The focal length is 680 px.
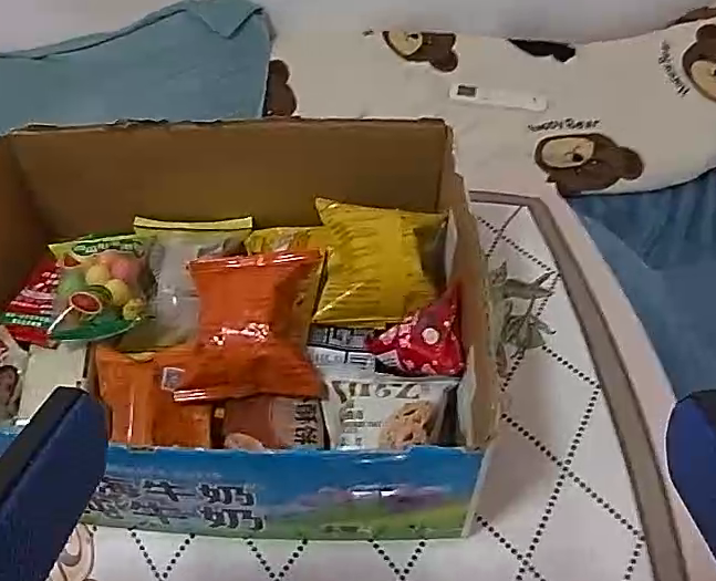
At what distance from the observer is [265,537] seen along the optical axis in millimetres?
364

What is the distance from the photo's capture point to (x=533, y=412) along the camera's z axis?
15.99 inches

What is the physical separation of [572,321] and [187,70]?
0.921 m

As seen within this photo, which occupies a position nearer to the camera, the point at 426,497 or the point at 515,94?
the point at 426,497

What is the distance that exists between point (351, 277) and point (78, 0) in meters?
1.094

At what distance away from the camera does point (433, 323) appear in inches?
15.37

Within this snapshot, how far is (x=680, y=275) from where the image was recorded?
91.0 centimetres

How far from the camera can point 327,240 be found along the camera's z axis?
465 mm

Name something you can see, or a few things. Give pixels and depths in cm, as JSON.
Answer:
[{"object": "box", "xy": [214, 156], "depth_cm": 46.6}]

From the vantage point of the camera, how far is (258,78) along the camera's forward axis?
113.8cm

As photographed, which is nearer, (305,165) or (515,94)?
(305,165)

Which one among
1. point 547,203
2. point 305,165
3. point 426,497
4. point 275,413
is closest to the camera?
point 426,497

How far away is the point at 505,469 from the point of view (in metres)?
0.385

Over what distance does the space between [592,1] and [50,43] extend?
42.88 inches

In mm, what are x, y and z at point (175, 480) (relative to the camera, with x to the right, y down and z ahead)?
(-85, 91, 306)

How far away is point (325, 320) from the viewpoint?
0.413 meters

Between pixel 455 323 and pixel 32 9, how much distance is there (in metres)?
1.225

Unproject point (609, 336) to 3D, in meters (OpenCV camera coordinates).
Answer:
(0.167, 0.034, 0.437)
